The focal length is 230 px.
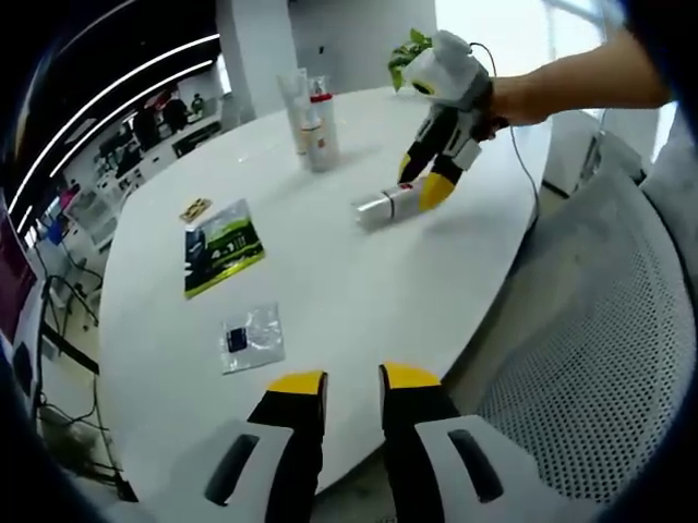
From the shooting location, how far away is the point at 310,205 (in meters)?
0.311

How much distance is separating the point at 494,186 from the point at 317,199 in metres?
0.281

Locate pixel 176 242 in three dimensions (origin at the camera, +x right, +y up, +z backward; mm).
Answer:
(-295, 32, -303)

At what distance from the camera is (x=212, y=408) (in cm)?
14.3

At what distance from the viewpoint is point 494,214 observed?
0.266 meters

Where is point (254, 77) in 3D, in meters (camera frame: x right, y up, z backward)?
(-1.122, 2.098, -1.836)

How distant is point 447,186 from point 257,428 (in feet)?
0.807

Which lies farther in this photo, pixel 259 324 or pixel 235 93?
pixel 235 93

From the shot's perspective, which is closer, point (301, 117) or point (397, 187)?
point (397, 187)

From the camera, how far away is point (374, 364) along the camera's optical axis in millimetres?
166

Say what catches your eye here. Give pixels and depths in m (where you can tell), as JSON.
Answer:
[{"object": "small clear packet", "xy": [251, 332]}, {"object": "green sachet", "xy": [224, 245], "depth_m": 0.273}, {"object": "small gold sachet", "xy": [197, 206], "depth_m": 0.367}, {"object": "green plant", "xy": [409, 55]}, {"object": "grey mesh chair", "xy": [589, 360]}]

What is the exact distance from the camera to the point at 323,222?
283 mm

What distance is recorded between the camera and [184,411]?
13.8cm

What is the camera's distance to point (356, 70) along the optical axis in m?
2.154

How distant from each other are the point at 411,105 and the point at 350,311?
0.886m

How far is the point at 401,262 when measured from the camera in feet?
0.751

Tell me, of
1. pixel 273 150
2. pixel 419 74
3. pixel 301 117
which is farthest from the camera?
pixel 273 150

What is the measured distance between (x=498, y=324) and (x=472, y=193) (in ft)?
0.675
